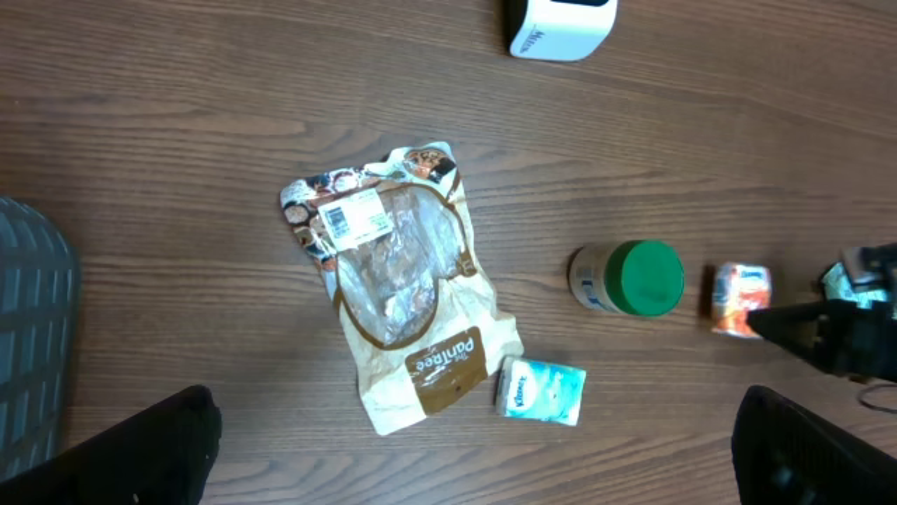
Is the gripper opening of 0.03 metres too narrow to fit around the jar?
yes

Consider the grey bin @ (38, 260). Is the jar to its right or its left in the image?
right

Compared with the grey bin @ (38, 260), is the jar closer to the camera or farther from it?
farther

